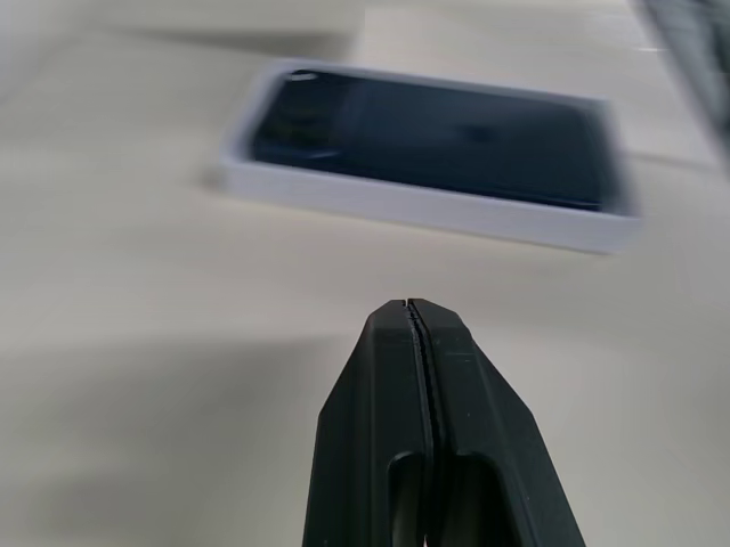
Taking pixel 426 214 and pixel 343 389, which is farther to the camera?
pixel 426 214

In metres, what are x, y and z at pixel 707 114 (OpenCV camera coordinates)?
(0.205, -0.096, 0.263)

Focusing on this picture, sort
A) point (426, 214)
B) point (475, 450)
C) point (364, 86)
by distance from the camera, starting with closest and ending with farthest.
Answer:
point (475, 450) → point (426, 214) → point (364, 86)

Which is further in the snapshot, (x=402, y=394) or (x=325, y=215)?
(x=325, y=215)

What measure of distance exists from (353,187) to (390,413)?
0.131 metres

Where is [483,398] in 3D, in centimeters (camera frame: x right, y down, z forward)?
(1.7, 1.8, 6.5)

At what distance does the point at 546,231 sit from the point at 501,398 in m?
0.132

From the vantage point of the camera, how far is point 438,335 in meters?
0.075

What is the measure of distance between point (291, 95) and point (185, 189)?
70 mm

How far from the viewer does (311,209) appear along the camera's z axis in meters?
0.189

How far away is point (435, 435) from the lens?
0.060 m

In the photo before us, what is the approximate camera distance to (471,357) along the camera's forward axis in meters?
0.071

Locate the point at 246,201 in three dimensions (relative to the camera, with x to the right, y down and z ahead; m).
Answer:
(-0.050, -0.031, 0.189)

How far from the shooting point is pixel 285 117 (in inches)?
8.07

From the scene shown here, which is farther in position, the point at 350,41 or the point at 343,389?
the point at 350,41

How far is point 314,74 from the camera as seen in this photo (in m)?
0.228

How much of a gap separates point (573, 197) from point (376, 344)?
0.467 feet

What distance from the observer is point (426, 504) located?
61 millimetres

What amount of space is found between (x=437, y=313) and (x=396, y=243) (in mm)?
99

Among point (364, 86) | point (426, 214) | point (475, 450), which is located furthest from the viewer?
point (364, 86)

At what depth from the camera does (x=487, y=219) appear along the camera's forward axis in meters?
0.181

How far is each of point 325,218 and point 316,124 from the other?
0.048 m

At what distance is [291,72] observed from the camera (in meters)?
0.228
